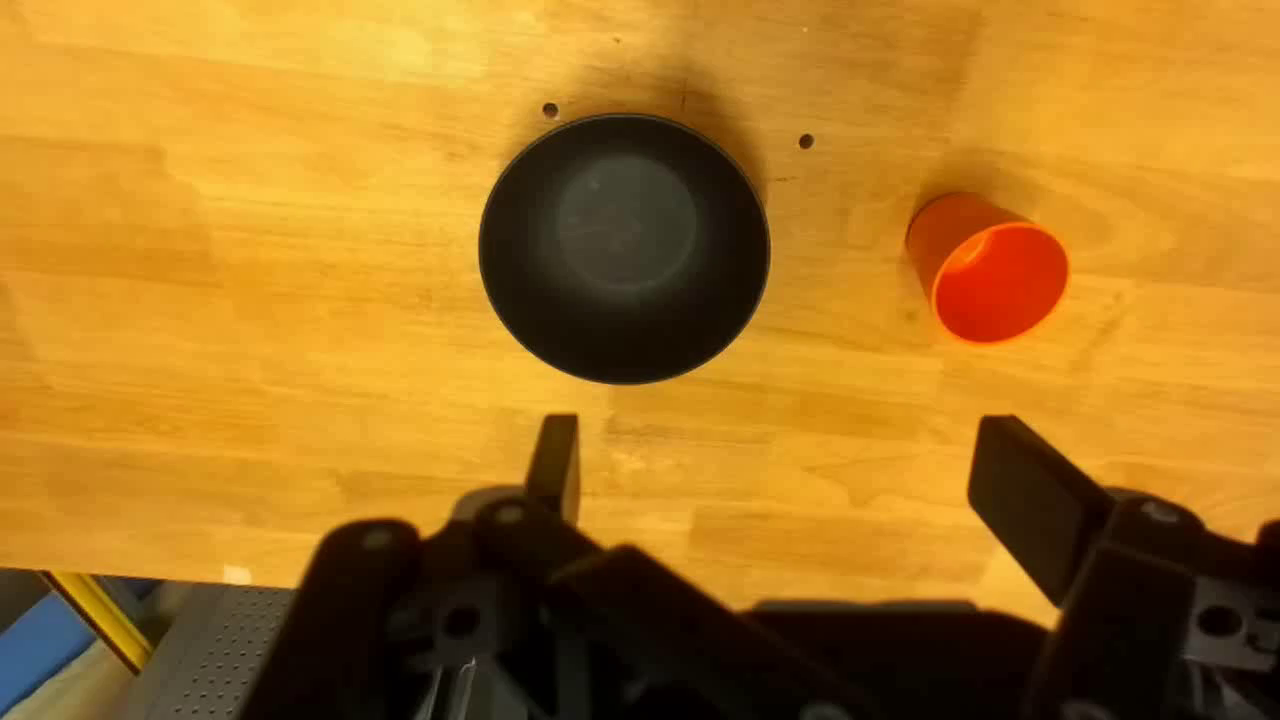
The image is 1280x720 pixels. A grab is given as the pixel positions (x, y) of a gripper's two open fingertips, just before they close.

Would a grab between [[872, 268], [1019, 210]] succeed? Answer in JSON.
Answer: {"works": false, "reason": "finger_hits_object"}

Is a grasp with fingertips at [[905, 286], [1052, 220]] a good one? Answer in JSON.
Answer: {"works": true}

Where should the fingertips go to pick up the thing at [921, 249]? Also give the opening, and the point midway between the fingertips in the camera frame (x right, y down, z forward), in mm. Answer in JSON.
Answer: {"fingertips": [[923, 317], [1051, 220]], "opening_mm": 90, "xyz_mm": [208, -56, 448]}

